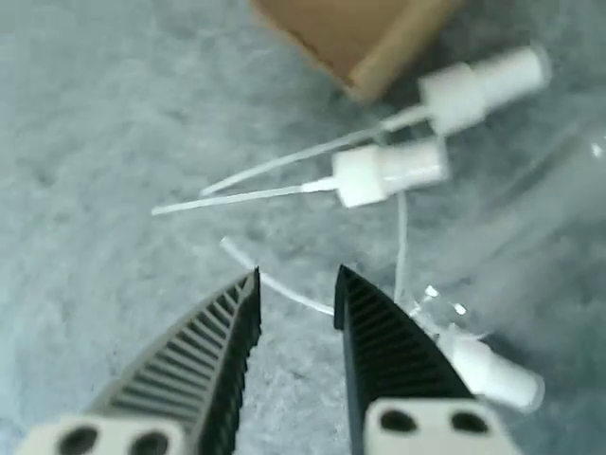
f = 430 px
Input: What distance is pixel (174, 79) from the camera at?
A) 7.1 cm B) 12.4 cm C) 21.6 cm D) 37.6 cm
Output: C
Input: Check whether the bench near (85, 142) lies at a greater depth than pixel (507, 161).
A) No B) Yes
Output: B
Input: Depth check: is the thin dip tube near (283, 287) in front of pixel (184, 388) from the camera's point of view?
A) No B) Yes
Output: A
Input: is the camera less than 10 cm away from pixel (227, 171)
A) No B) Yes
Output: A
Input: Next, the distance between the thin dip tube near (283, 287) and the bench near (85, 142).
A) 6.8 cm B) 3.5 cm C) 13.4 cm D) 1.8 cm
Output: C
